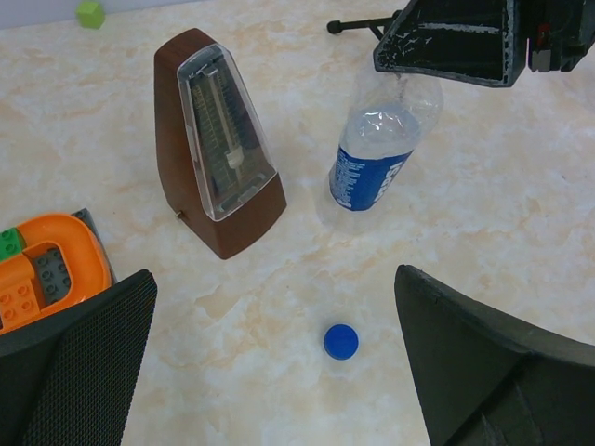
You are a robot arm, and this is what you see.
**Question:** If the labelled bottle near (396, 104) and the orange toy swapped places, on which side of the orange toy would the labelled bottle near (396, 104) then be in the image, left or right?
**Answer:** left

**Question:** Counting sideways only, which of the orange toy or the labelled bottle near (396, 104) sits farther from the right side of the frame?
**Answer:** the orange toy

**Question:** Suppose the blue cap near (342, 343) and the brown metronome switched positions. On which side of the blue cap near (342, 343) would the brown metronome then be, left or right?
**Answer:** right

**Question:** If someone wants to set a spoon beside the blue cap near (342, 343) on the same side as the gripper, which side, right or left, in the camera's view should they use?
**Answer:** left

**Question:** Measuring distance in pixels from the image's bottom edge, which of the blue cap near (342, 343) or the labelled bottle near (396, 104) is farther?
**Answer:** the labelled bottle

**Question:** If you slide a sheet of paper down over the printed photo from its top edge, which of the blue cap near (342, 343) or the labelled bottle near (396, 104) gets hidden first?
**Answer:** the labelled bottle

